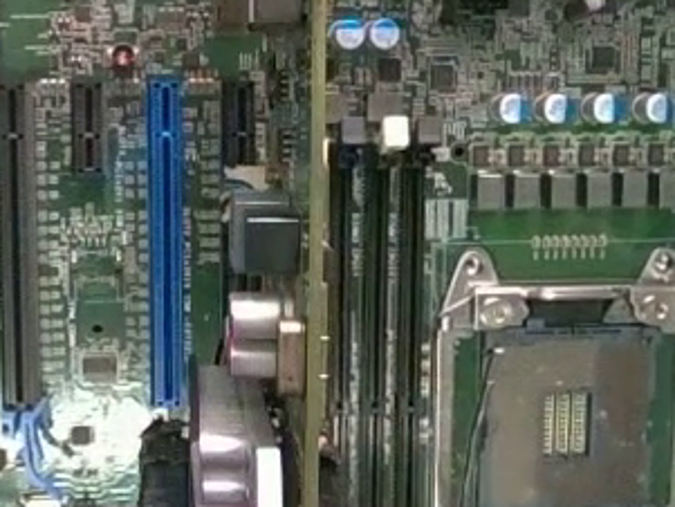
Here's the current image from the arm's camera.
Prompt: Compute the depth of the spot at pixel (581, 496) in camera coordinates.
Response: I'd estimate 278 millimeters.

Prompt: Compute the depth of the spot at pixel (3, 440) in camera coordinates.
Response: I'd estimate 243 millimeters.

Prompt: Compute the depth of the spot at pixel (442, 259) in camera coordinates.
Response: I'd estimate 261 millimeters.

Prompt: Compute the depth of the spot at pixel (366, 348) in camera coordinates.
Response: I'd estimate 259 millimeters.

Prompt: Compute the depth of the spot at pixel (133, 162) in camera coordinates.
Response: I'd estimate 239 millimeters.

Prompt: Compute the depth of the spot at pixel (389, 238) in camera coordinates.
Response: I'd estimate 255 millimeters.

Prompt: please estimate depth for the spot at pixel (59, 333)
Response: It's roughly 242 millimeters from the lens.

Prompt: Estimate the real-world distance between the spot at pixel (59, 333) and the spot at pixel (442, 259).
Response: Estimated: 111 millimeters.

